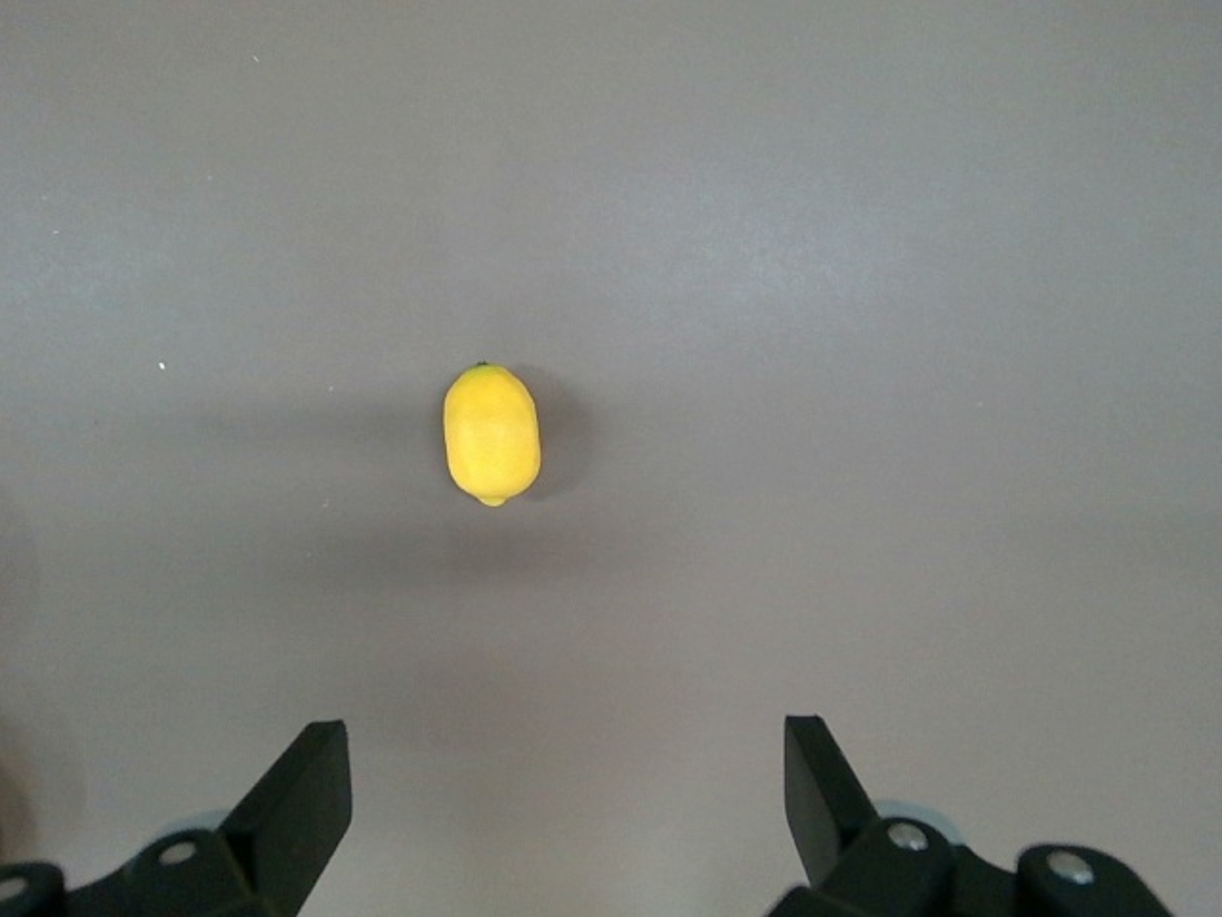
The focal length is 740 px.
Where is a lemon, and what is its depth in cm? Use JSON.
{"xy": [493, 453], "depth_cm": 45.6}
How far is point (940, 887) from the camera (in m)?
0.095
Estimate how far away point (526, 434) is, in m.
0.459
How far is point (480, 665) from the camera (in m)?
0.543
